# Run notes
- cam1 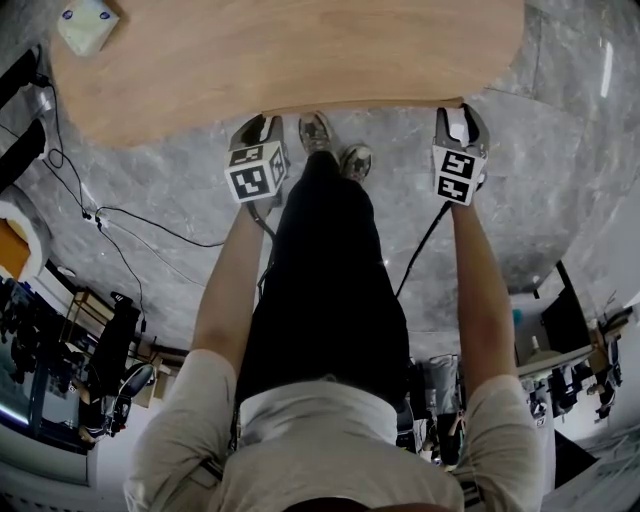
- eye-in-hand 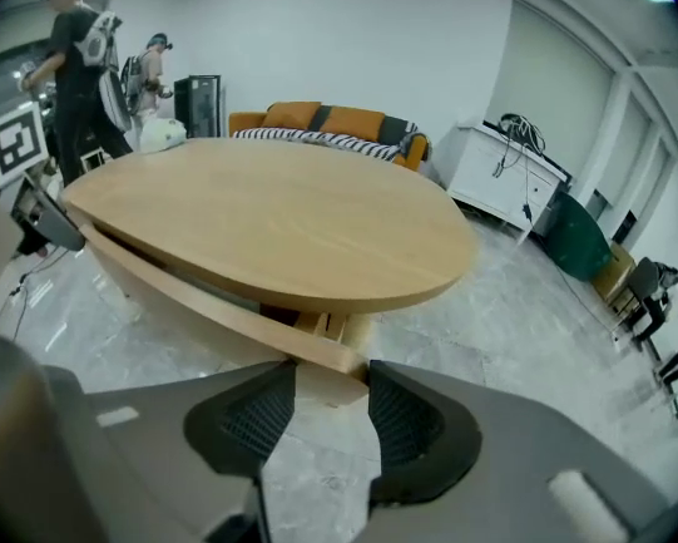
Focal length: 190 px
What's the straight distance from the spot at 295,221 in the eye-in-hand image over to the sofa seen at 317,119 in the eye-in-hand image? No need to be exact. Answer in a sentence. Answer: That's roughly 1976mm.
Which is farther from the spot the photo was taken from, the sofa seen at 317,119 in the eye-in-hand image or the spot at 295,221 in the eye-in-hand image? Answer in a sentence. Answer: The more distant is the sofa seen at 317,119 in the eye-in-hand image.
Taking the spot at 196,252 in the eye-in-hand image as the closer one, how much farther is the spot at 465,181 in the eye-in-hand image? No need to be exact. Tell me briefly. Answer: Looks like 1204mm.
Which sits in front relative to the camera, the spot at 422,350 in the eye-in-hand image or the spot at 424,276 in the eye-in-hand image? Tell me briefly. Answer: Looks like the spot at 424,276 in the eye-in-hand image.
